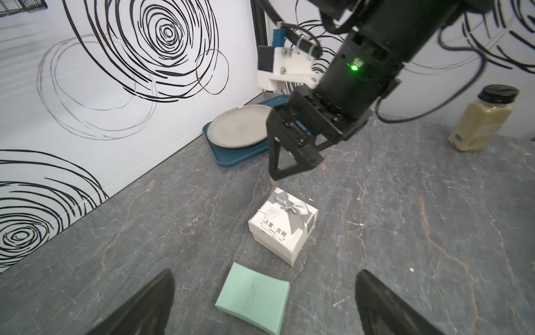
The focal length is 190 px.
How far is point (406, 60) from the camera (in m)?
0.151
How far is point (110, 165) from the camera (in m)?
0.451
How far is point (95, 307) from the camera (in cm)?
27.3
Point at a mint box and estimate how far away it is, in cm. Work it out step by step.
Position in the image: (253, 301)
Endpoints: (224, 283), (284, 310)
Span in pixels = √((284 − 224)² + (310 − 283)²) = 66 px
Physical span ≈ 8.1 cm
Depth = focal length × physical span ÷ span in pixels = 190 × 8.1 ÷ 66 = 23.3 cm
